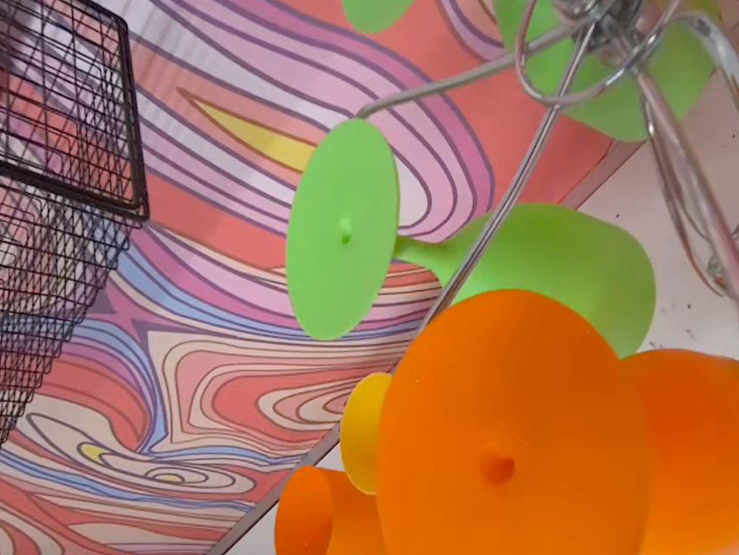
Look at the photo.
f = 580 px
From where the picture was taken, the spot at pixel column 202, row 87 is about 444 millimeters away.
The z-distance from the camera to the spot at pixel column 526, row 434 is 124 millimeters.
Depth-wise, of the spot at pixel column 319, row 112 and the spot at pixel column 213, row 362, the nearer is the spot at pixel column 319, row 112.
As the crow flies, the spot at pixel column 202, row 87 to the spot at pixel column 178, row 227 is 125 millimeters.
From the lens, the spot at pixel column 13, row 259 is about 509 millimeters away.
